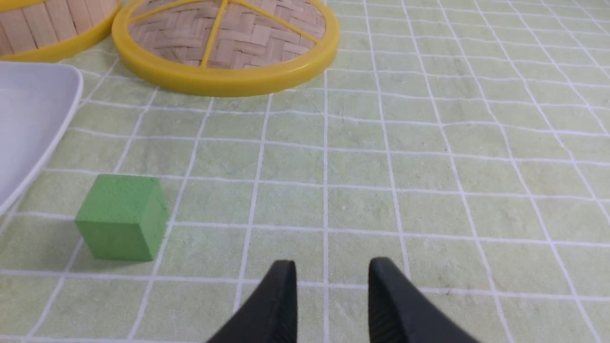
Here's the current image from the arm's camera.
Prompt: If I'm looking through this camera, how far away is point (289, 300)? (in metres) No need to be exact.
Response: The depth is 0.10m.

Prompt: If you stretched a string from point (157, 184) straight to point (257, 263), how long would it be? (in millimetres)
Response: Estimated: 74mm.

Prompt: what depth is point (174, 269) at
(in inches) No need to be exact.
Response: That's 10in.

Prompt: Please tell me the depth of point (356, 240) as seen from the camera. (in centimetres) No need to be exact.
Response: Its depth is about 27cm.

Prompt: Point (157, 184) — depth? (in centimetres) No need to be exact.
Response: It's roughly 25cm from the lens.

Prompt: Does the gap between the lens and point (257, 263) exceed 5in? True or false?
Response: true

